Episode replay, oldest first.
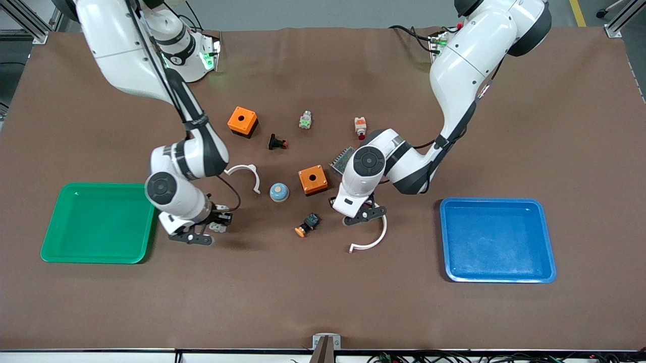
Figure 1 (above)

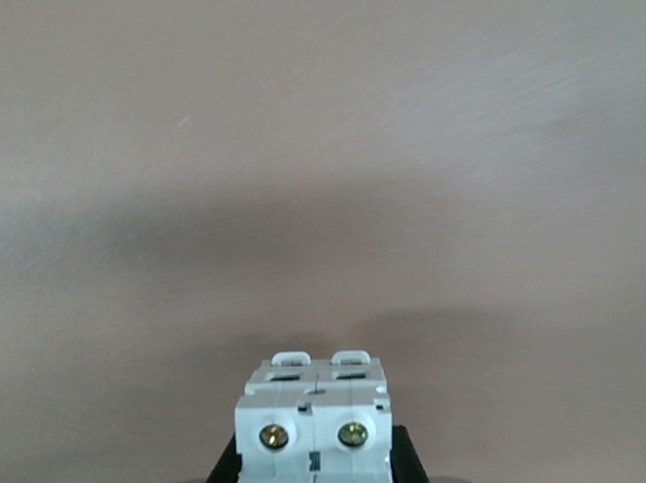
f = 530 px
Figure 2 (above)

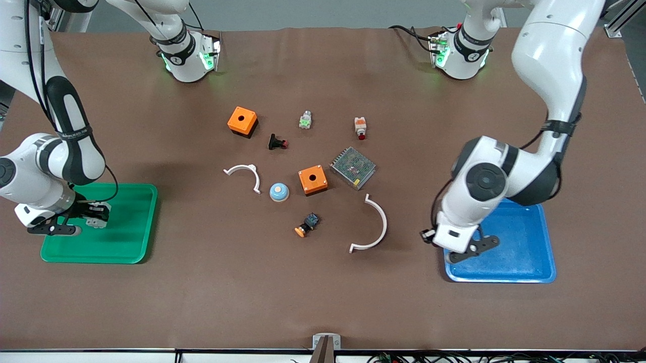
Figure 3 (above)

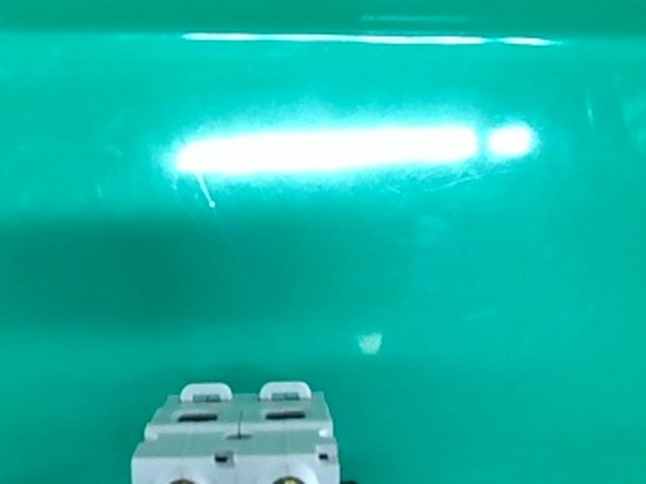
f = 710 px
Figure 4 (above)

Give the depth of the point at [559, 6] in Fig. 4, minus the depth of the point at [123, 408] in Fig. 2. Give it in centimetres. -2.8
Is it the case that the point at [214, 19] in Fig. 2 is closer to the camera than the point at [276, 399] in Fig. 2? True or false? False.
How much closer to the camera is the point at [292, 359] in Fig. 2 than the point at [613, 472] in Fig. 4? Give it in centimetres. 3.6
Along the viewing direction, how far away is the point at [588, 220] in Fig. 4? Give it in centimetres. 19.4
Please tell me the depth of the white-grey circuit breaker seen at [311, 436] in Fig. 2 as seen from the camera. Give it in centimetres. 12.6
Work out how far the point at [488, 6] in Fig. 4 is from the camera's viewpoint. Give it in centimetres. 17.7
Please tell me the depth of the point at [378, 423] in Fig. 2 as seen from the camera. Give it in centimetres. 12.5
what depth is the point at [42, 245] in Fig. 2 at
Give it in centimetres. 20.1
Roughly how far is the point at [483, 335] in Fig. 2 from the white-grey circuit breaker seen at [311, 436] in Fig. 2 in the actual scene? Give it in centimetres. 9.0
